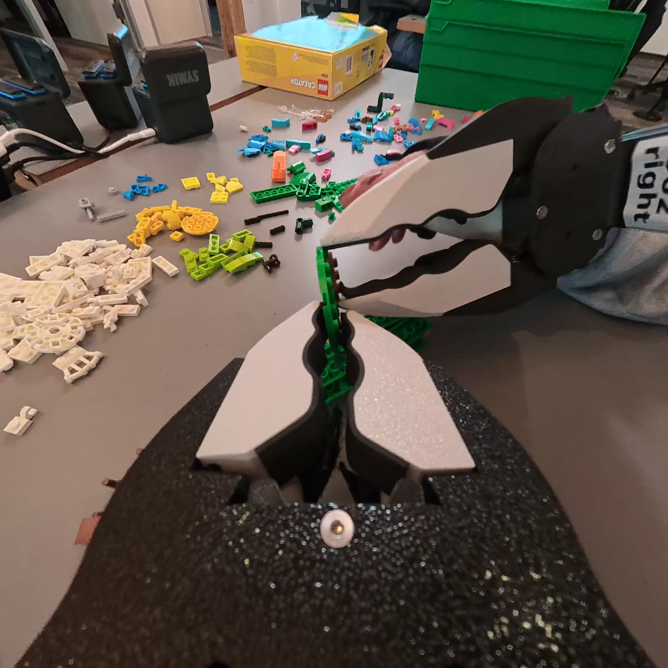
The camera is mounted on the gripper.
Question: Tell me the distance from the viewpoint to the green rounded brick plate at pixel [327, 285].
Options: 0.12m | 0.05m | 0.55m | 0.25m
Answer: 0.12m

Question: Work out how much farther the spot at pixel [649, 93] lies from the camera than the grey table at pixel [202, 325] does.
Options: 2.95m | 1.77m
Answer: 2.95m

Question: From the spot at pixel [199, 533], how far is the green rounded brick plate at pixel [327, 285]?
Options: 0.16m | 0.09m
Answer: 0.09m

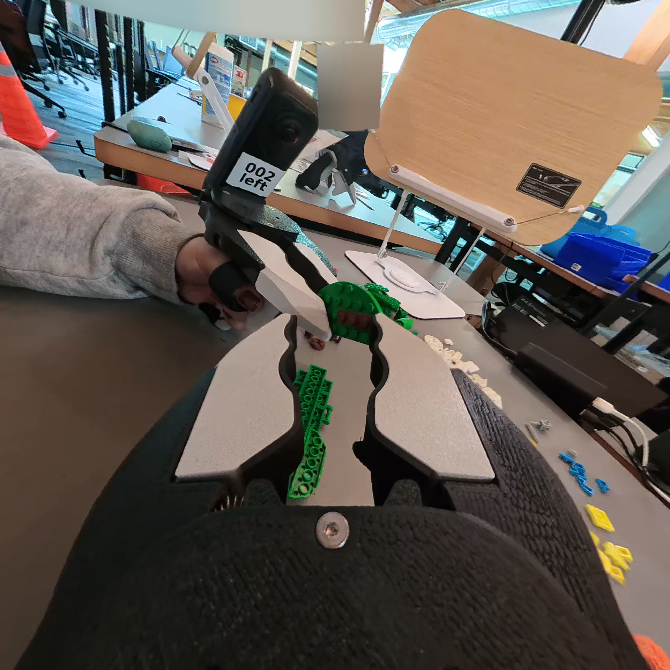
Question: Tell me the distance from the viewpoint to the spot at pixel [627, 534].
Options: 0.24m | 0.93m | 0.12m | 0.48m
Answer: 0.24m

Question: Work out how much farther the spot at pixel [254, 79] lies from the camera than the spot at pixel [24, 394] does.
Options: 15.50m | 3.99m | 30.53m | 7.86m
Answer: 3.99m

Question: From the round green studded plate at pixel [348, 308], how far is the spot at pixel [16, 322]?
Options: 0.23m | 0.46m
Answer: 0.23m

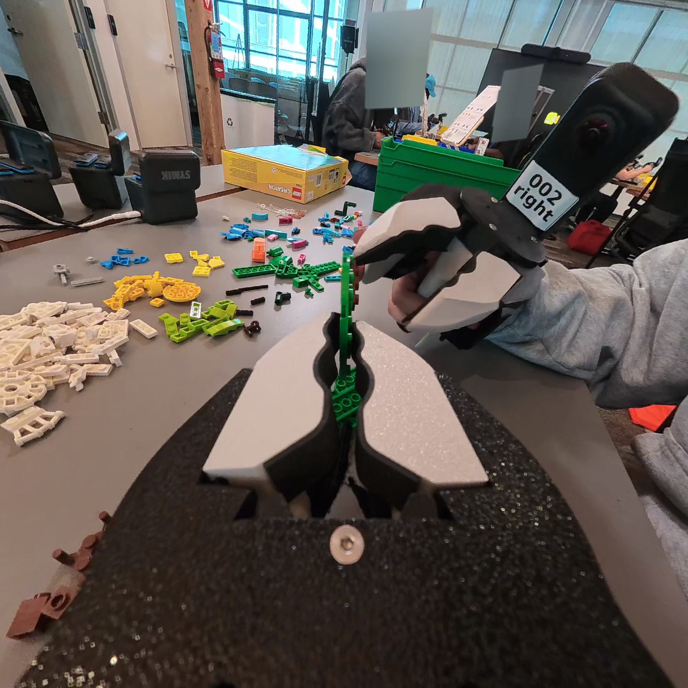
Question: Tell me the distance from the viewpoint to the spot at pixel [92, 516].
Options: 0.08m | 0.14m
Answer: 0.14m

Question: Work out how much farther the spot at pixel [220, 145] lies from the camera than the round green studded brick plate at pixel [347, 297] does.
Options: 3.08m | 1.20m | 1.92m | 4.94m
Answer: 3.08m

Question: From the round green studded brick plate at pixel [347, 297], how far is the grey table at pixel [167, 391]?
Options: 0.04m | 0.08m | 0.15m
Answer: 0.15m

